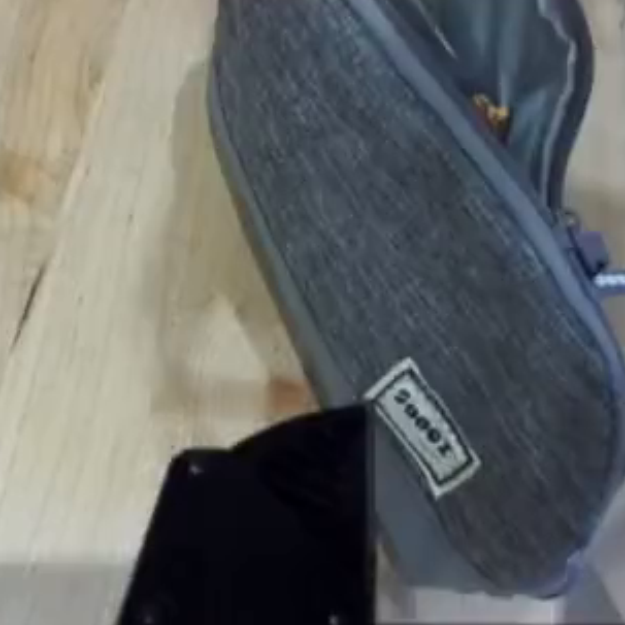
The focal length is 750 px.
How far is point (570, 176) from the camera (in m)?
0.32
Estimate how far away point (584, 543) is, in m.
0.20
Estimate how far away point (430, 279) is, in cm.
20.0
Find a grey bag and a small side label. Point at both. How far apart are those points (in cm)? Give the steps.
Grey bag: pixel (397, 95), depth ≈ 19.4 cm
Small side label: pixel (411, 409), depth ≈ 21.3 cm
Offset across the image ≈ 8.2 cm
Depth offset = 21.3 − 19.4 = 1.9 cm
Distance = √(offset across the image² + depth offset²) = √(8.2² + 1.9²) = 8.4 cm
